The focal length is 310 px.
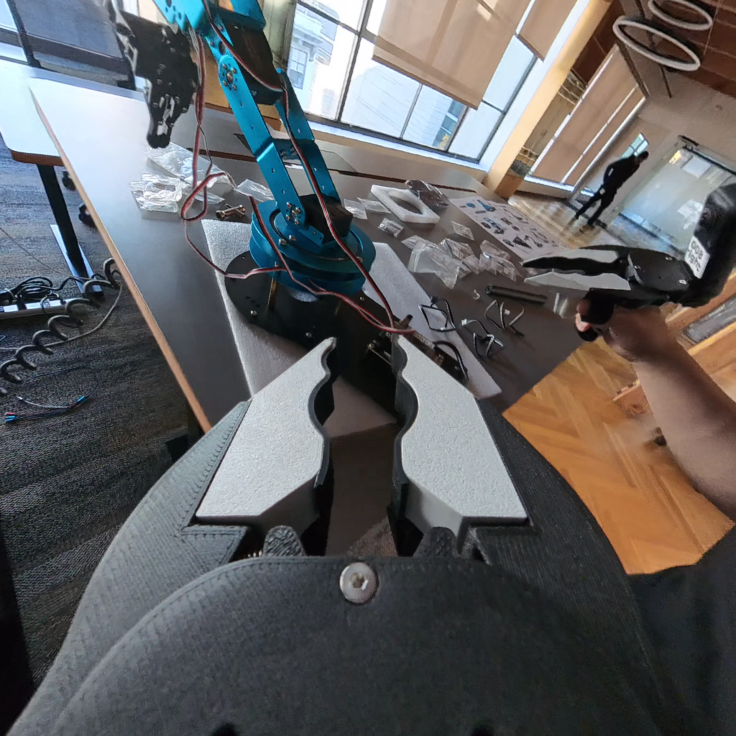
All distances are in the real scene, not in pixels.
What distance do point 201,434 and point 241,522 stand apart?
72.6 centimetres

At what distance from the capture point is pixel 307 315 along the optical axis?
1.061 feet

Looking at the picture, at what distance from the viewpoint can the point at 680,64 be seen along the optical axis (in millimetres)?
3001

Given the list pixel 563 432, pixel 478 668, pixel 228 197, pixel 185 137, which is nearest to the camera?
pixel 478 668

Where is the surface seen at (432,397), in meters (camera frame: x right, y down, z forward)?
(0.020, 0.009, 0.096)

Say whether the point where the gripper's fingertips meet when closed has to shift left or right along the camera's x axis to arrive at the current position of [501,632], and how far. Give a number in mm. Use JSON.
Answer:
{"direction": "right", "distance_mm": 20}

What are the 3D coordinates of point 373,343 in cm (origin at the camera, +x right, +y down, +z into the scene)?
(0.5, -2.4, 30.3)

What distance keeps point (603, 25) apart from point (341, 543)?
25.333 ft

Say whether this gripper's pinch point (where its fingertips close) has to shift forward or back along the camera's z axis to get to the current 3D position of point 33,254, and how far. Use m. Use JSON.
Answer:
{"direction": "forward", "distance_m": 1.334}

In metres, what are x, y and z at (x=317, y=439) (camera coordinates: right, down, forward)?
(-0.013, 0.019, 0.082)

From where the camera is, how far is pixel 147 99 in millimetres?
300

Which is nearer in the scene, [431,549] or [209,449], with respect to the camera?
[431,549]

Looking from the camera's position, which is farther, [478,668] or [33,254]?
[33,254]

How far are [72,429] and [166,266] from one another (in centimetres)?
120.2

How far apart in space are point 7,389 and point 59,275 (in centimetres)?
65.9

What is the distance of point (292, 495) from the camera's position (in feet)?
0.222

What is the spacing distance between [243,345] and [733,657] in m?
0.400

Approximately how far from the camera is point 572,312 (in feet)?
1.235

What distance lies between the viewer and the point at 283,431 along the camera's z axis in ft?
0.276

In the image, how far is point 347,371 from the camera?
29.6 centimetres

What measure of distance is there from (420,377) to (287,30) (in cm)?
356.6

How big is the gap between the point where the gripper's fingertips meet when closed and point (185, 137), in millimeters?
593

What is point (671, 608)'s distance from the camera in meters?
0.225

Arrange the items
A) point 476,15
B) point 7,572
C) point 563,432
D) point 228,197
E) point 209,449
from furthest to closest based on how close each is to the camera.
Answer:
point 476,15 > point 563,432 > point 7,572 > point 228,197 > point 209,449

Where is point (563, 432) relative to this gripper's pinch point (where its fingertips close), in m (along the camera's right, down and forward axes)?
(1.355, 0.465, 1.988)

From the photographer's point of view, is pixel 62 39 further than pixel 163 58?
Yes

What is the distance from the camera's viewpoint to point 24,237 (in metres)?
1.528
